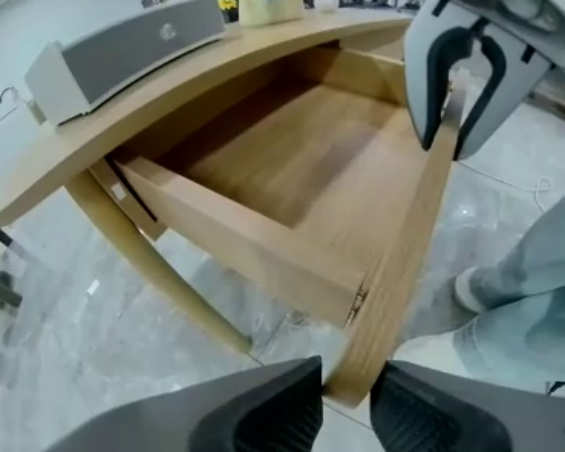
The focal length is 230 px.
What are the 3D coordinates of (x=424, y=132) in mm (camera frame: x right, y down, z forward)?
(105, -76, 150)

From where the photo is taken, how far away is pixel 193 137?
283 mm

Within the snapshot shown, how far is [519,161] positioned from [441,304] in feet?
2.618

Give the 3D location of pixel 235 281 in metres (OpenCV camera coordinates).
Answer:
(-0.121, 0.135, 0.577)

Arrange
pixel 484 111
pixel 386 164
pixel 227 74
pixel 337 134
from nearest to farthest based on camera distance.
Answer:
pixel 484 111, pixel 227 74, pixel 386 164, pixel 337 134

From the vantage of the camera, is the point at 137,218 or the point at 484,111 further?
the point at 137,218

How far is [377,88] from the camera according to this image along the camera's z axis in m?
0.310

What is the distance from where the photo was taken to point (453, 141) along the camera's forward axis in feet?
0.420

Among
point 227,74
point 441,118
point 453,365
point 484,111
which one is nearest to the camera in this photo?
point 484,111

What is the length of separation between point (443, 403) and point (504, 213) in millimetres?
790

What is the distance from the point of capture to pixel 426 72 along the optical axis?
13.0 centimetres

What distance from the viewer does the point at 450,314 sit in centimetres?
39.7

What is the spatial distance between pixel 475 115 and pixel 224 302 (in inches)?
22.65

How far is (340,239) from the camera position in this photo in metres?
0.175

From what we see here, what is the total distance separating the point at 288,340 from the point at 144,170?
0.414 metres

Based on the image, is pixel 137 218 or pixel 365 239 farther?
pixel 137 218

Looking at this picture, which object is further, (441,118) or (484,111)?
(441,118)

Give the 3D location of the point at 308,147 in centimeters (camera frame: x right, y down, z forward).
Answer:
(2.5, -8.3, 24.1)

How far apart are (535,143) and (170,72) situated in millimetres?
1439

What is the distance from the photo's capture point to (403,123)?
0.829 feet

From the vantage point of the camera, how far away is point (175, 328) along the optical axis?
0.536 m

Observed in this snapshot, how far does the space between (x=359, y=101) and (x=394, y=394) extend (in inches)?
14.36

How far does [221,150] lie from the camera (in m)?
0.250
